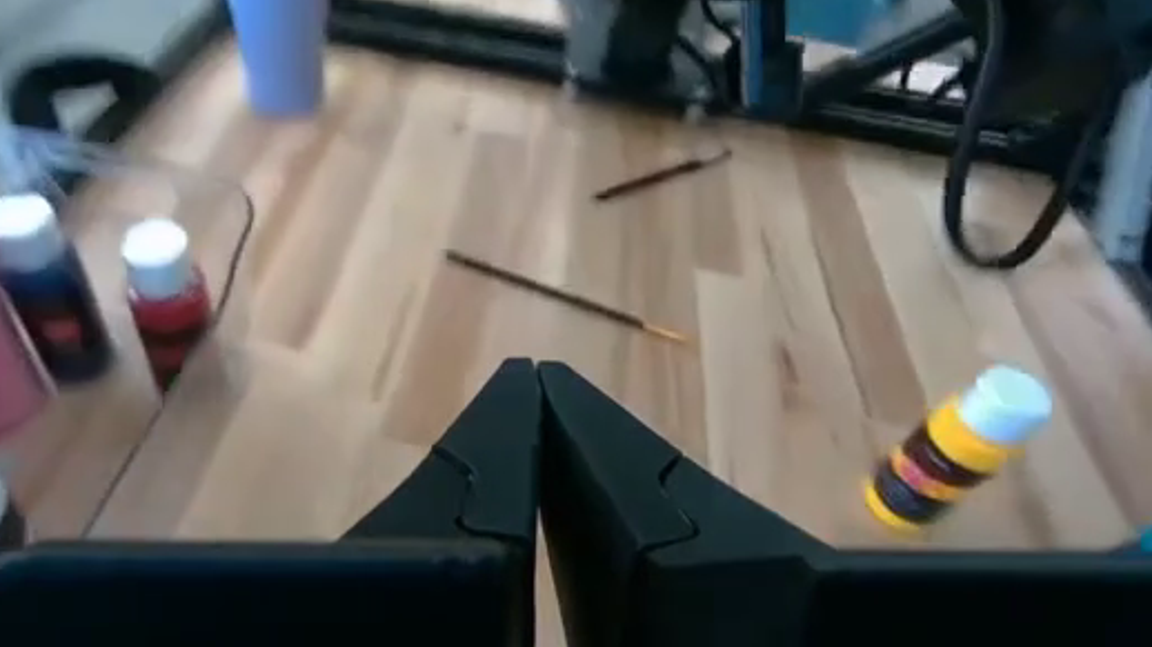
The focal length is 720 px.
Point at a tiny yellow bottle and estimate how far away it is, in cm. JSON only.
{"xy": [970, 434], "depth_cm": 30.9}
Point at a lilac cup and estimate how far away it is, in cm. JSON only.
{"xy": [290, 74], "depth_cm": 52.9}
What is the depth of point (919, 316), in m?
0.472
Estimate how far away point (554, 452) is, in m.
0.085
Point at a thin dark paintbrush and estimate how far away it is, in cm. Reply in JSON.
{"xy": [457, 256], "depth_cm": 46.3}
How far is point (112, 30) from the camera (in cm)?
226.8
